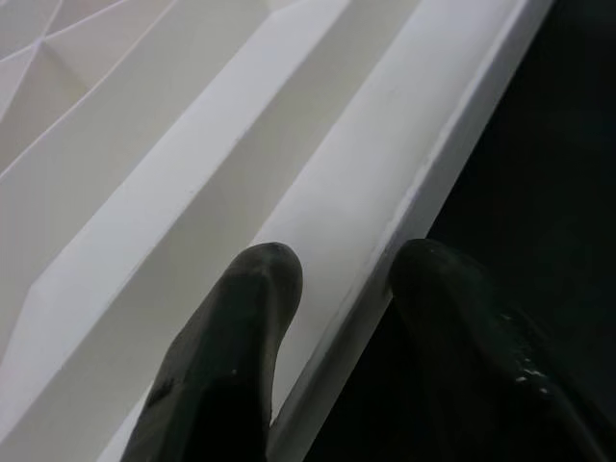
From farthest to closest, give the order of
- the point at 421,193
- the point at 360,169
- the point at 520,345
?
the point at 360,169, the point at 421,193, the point at 520,345

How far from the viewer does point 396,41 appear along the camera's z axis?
0.164m

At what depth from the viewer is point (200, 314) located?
0.067m

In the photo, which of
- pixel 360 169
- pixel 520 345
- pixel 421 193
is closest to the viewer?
pixel 520 345

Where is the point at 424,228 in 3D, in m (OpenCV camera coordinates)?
(0.031, -0.001, 0.105)

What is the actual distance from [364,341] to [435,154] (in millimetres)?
49

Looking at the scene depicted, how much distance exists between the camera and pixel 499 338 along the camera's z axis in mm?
60

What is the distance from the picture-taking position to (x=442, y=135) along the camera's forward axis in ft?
0.324

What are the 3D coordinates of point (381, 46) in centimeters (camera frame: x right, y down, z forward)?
(3.0, -7.8, 16.3)

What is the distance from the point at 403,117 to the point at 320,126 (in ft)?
0.104

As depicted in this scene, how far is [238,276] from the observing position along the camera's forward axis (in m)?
0.074

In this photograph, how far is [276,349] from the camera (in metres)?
0.073

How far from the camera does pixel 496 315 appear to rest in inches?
2.48

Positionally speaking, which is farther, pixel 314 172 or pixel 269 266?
pixel 314 172

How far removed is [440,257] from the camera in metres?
0.079

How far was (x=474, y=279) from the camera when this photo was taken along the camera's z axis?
7.0 cm

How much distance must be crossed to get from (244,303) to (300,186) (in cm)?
8.6

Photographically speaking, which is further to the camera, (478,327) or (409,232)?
(409,232)

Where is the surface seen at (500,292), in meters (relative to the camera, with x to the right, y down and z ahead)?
(0.033, 0.010, 0.068)

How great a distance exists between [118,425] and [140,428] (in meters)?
0.067

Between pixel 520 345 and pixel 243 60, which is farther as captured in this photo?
pixel 243 60

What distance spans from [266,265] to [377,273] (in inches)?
1.08
